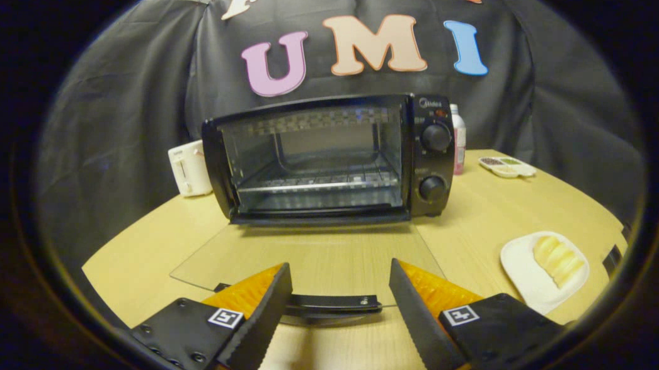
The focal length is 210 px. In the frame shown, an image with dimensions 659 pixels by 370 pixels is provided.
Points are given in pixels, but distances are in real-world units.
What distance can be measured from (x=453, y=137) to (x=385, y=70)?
543 millimetres

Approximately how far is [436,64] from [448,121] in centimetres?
58.3

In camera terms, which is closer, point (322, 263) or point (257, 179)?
point (322, 263)

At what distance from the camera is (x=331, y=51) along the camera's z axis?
1.938 feet

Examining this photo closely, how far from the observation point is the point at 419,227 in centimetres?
28.2

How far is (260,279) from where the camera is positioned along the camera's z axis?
4.57 inches

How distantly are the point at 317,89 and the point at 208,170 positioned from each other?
1.845 feet

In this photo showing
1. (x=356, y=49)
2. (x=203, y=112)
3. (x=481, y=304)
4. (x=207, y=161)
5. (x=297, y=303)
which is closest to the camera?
(x=481, y=304)

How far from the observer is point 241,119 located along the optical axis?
24.9 centimetres

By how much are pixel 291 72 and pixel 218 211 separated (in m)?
0.614

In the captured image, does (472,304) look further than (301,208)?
No

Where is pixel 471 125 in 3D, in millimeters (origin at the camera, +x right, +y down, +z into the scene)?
(547, -270, 633)

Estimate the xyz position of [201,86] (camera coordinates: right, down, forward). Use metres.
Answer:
(-0.631, -0.538, 0.738)

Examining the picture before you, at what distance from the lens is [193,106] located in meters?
0.785

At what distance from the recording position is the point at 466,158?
56.9 cm

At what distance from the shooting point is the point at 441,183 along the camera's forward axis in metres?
0.246

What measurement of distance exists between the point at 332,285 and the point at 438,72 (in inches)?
31.45

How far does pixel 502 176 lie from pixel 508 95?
20.86 inches

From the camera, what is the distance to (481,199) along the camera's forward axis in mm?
320

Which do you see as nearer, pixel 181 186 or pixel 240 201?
pixel 240 201

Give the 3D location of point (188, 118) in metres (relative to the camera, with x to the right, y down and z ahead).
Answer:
(-0.724, -0.380, 0.809)

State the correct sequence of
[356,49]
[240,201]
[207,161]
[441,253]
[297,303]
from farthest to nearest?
[356,49] → [240,201] → [207,161] → [441,253] → [297,303]

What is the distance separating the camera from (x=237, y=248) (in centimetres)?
28.9
